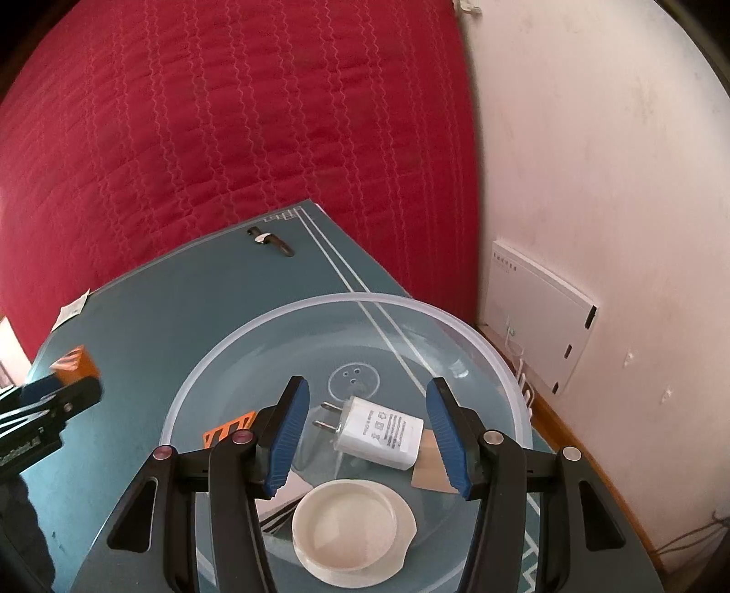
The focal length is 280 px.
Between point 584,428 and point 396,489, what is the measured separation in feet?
2.61

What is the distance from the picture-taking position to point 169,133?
40.8 cm

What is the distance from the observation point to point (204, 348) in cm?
25.5

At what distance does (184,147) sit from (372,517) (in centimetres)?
68.5

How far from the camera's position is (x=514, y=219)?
2.231 feet

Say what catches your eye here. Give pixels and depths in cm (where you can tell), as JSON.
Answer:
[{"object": "white wall", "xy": [616, 183]}, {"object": "red quilt", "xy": [228, 137], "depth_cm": 47.0}, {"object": "clear plastic bowl", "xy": [219, 361]}, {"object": "white charger plug", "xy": [379, 431], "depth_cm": 13.8}, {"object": "cream round lid", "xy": [349, 534], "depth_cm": 10.0}]

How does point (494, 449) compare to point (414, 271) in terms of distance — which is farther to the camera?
point (414, 271)

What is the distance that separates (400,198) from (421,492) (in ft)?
2.21

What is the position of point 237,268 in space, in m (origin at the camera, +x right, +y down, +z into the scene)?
(-0.190, -0.059, 0.383)

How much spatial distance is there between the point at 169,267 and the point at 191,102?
0.36 metres

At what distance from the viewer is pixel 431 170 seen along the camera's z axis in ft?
2.18

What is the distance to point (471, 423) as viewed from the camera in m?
0.08

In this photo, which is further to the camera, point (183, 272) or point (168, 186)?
point (168, 186)

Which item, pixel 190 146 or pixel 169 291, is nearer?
pixel 169 291

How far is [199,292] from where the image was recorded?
35.0 cm

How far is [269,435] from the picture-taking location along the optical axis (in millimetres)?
76

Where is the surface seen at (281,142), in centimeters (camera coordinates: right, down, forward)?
(-18.3, -36.4, 51.9)

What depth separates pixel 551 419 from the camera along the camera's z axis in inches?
28.01
